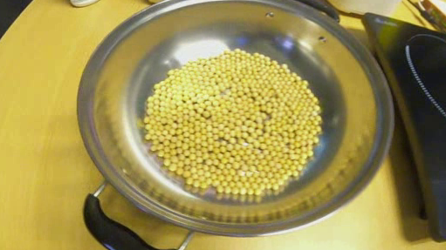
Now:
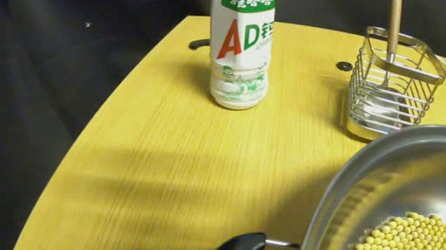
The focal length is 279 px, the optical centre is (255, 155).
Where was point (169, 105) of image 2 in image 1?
[47, 15]
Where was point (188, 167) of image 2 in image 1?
[50, 41]
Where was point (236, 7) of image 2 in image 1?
out of view
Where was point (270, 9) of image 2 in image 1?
out of view
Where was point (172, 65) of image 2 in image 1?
out of view
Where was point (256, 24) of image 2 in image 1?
out of view
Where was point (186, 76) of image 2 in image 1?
out of view
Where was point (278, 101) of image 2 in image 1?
out of view
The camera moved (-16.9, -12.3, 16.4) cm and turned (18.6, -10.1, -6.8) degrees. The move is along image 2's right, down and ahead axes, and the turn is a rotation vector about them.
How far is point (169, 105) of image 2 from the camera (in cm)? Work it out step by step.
Match in image 1: (47, 15)
Lens distortion: too large to triangulate
Depth ≈ 28.9 cm
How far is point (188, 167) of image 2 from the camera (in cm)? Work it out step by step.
Match in image 1: (50, 41)
Lens distortion: too large to triangulate
Depth ≈ 23.4 cm
